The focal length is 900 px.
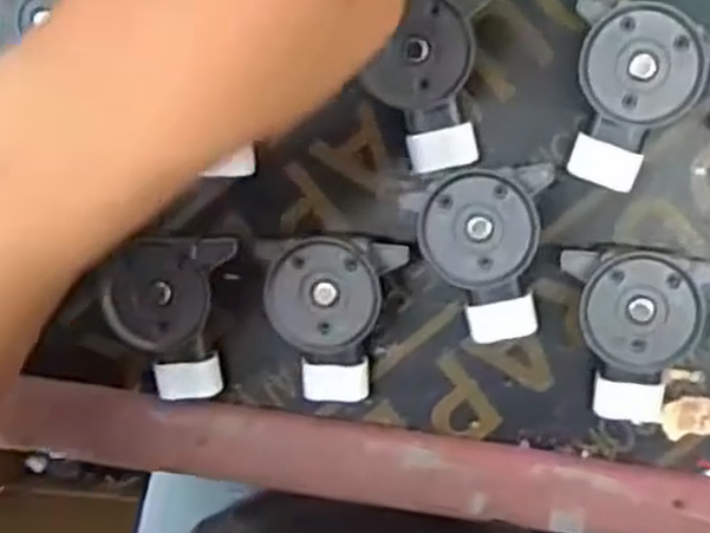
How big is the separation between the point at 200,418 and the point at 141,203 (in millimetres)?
171

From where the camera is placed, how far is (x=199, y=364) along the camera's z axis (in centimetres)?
37.4

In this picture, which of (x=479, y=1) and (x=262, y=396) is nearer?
(x=479, y=1)

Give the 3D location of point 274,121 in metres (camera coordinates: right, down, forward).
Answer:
(-0.020, -0.036, 0.227)

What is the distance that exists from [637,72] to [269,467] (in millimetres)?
208

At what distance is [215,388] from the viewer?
0.38 meters

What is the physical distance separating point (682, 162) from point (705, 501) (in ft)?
0.43

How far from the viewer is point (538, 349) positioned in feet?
1.16

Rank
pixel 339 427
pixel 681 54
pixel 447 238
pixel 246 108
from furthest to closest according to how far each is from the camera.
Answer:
pixel 339 427, pixel 447 238, pixel 681 54, pixel 246 108

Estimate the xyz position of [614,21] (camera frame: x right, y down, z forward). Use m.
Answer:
(0.090, -0.085, 0.302)

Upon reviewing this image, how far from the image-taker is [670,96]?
302mm

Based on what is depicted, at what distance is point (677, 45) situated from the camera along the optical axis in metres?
0.30

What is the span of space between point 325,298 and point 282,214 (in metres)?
0.05

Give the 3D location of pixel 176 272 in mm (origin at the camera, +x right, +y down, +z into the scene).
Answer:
(-67, 2, 355)

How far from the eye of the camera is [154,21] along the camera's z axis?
0.21 meters

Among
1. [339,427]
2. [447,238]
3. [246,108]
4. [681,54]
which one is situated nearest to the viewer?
[246,108]

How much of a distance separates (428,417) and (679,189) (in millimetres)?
134

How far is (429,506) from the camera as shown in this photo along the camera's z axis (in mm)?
359

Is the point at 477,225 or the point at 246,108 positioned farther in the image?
the point at 477,225

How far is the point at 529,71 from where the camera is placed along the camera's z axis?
0.34 meters

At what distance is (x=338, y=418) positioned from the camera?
370 mm

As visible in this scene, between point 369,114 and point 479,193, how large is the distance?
58 millimetres

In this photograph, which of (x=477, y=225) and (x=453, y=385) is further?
(x=453, y=385)
